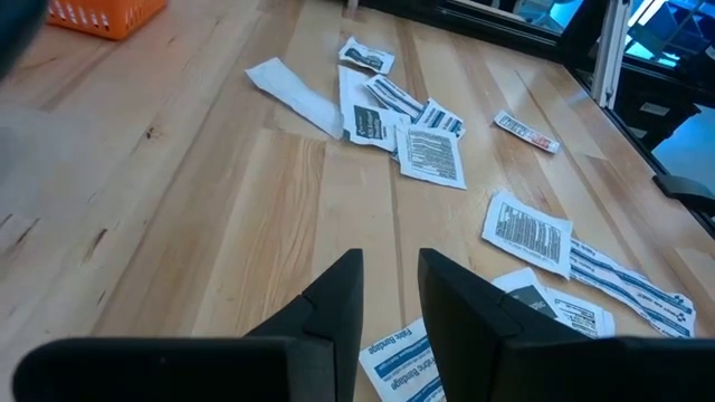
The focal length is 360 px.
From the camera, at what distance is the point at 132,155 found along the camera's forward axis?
19.2cm

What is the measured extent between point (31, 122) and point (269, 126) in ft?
0.41

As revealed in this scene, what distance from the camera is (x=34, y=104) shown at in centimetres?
19.9

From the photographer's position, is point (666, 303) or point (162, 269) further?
point (666, 303)

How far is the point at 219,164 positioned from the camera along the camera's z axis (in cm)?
20.4

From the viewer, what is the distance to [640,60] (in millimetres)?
528

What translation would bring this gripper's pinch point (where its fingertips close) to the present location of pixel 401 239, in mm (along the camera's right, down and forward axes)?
(13, 0, 92)

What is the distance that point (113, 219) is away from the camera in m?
0.16

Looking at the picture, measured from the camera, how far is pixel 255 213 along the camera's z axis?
7.35 inches

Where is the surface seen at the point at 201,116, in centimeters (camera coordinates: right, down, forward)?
(-10.0, -5.6, 22.8)

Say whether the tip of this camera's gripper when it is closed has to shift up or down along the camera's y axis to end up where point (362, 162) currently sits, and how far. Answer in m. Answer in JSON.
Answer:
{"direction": "up", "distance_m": 0.047}

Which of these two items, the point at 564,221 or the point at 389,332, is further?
the point at 564,221

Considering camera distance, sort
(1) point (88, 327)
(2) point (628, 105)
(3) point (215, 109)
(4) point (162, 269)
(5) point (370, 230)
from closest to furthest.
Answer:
1. (1) point (88, 327)
2. (4) point (162, 269)
3. (5) point (370, 230)
4. (3) point (215, 109)
5. (2) point (628, 105)

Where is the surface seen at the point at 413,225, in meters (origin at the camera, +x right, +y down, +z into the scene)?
(0.031, 0.012, 0.211)

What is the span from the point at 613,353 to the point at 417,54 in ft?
1.31

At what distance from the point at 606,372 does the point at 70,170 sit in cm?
22.0

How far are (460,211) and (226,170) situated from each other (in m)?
0.14

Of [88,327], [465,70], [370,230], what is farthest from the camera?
[465,70]

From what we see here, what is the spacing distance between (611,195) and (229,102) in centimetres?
30.4

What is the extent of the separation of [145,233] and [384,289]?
0.11m

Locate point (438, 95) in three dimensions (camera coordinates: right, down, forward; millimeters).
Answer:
(73, -101, 335)

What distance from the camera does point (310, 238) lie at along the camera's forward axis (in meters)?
0.18

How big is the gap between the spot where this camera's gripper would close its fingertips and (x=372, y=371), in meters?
0.06

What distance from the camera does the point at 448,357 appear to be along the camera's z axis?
0.266ft

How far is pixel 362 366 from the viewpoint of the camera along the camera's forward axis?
146 millimetres

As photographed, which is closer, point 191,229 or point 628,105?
point 191,229

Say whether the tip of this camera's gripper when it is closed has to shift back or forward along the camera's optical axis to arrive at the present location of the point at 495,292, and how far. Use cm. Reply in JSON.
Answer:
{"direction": "back", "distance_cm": 3.3}
